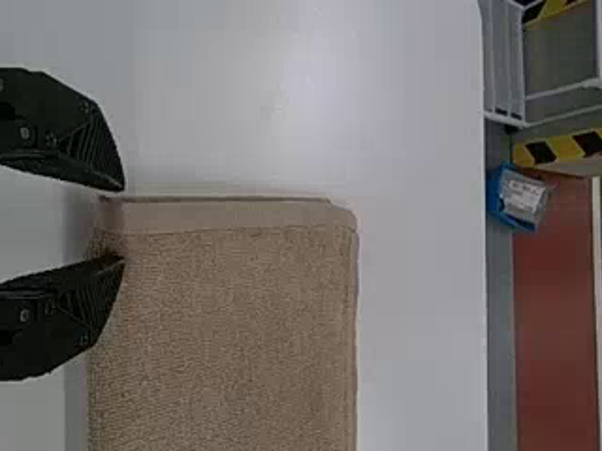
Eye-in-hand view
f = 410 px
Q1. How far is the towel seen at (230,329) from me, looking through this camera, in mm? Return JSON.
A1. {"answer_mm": 232}

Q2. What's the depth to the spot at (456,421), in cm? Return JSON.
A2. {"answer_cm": 36.1}

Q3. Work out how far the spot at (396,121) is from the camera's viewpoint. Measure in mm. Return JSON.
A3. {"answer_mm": 332}

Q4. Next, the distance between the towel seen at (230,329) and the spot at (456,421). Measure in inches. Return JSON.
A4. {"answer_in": 9.5}

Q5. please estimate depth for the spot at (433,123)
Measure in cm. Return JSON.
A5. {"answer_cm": 35.8}

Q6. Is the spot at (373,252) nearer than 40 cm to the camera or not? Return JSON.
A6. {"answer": true}

